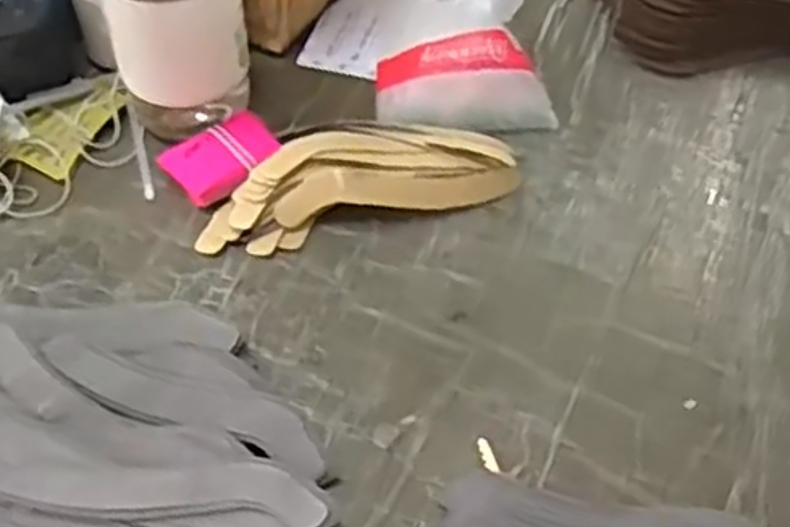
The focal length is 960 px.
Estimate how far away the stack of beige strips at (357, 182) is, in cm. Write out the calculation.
Endpoints: (196, 239), (518, 163)
Real size ≈ 20.5 cm
Size in the image = √((518 − 196)² + (239 − 163)²) = 331 px
Depth = focal length × real size / size in the image = 960 × 20.5 / 331 = 59.5 cm
